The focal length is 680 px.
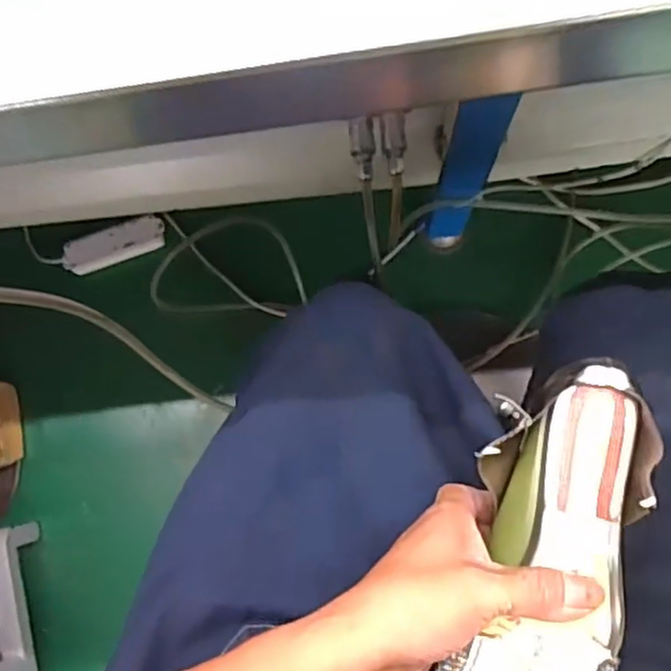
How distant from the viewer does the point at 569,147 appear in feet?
2.664

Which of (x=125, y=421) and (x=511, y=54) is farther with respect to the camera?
(x=125, y=421)

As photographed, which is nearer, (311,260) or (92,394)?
(311,260)

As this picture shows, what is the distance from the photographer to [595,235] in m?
0.991

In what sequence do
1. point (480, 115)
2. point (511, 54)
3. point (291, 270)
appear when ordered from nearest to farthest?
point (511, 54) < point (480, 115) < point (291, 270)

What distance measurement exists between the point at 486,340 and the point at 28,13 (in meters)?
0.821

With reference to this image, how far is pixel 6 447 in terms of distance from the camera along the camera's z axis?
0.954m

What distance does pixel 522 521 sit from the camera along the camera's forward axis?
37.8cm

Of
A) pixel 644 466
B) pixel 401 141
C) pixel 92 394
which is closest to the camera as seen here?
pixel 644 466

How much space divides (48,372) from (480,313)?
2.137ft

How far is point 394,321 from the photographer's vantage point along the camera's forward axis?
50.0cm

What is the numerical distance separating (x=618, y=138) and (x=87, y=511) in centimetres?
84.8

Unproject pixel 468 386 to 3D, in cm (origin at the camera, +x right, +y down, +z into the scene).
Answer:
(9.7, 3.9, 50.4)

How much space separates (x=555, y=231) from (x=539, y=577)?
2.474 ft

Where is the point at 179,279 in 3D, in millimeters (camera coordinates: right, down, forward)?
(-235, -81, 1026)

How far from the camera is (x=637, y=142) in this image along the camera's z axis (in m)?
0.777

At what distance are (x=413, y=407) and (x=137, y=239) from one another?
0.650 m

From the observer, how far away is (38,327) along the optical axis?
3.259 ft

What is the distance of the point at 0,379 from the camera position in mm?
963

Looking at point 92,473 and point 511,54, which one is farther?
point 92,473

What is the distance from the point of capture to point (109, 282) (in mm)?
1014

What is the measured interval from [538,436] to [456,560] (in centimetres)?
9.3

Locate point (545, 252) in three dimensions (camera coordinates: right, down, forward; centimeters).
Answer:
(29.9, -11.6, 101.1)
